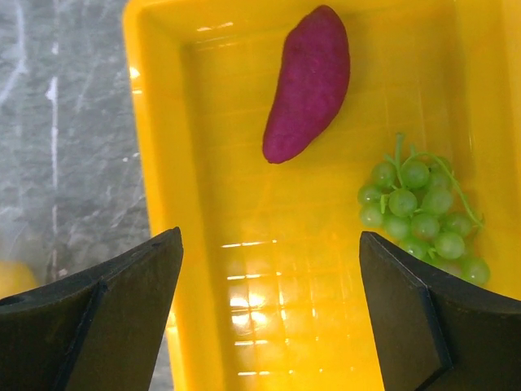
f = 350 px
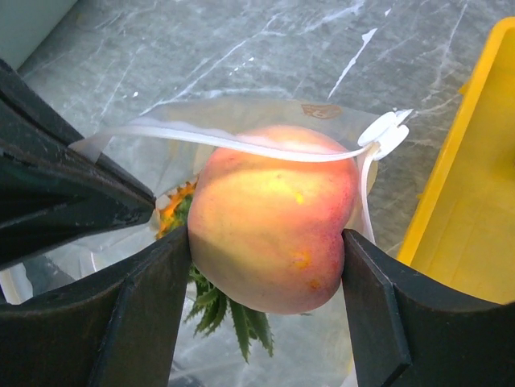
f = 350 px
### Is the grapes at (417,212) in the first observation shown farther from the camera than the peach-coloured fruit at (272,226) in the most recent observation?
yes

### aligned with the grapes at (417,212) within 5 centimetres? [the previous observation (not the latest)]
no

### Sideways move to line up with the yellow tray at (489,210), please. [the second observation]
22.3 centimetres right

